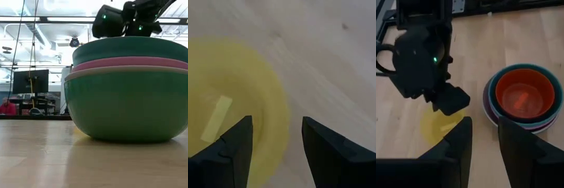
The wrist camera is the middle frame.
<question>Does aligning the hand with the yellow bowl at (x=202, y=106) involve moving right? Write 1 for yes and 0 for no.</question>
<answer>0</answer>
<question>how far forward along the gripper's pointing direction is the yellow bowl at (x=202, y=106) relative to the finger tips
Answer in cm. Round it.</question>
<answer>5</answer>
